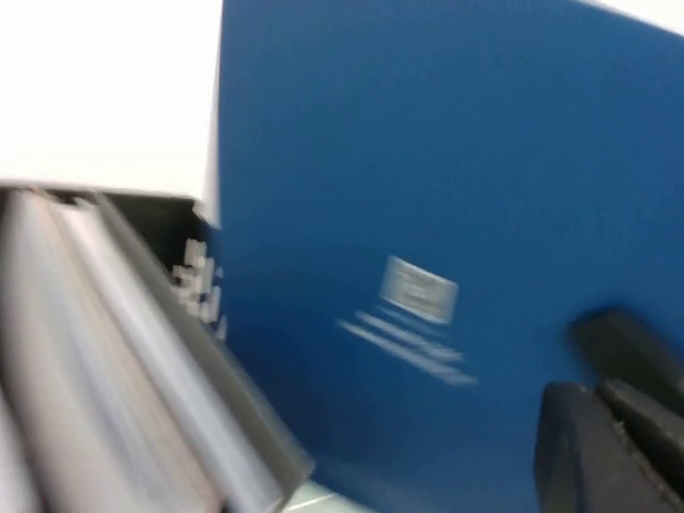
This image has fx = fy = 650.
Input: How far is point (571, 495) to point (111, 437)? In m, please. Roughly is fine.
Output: 0.21 m
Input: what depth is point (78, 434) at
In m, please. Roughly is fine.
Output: 0.27 m
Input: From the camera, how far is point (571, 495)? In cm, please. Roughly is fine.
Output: 10 cm
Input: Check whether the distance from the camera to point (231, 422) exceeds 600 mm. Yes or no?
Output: No
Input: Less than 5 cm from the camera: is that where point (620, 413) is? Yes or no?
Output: No
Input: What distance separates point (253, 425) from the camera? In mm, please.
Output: 290 mm
